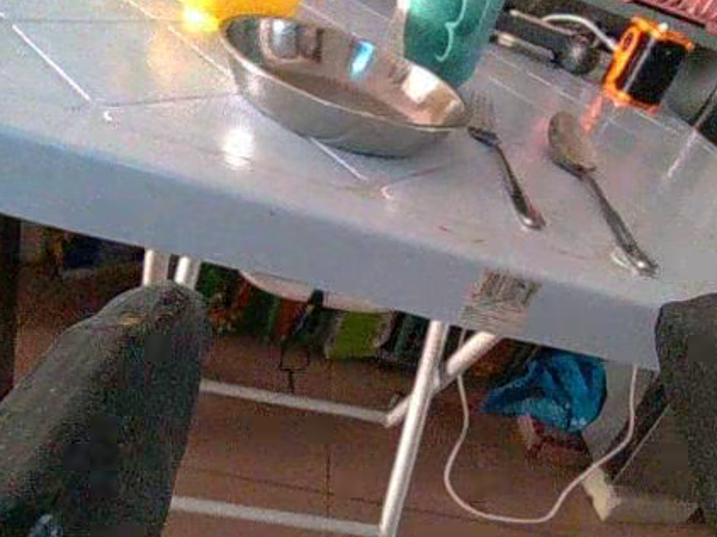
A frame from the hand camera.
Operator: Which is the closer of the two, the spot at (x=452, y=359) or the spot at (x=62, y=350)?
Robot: the spot at (x=62, y=350)
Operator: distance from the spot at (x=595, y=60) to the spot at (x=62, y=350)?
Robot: 87.5 cm
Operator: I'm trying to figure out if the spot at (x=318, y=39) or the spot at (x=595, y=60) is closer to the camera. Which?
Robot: the spot at (x=318, y=39)
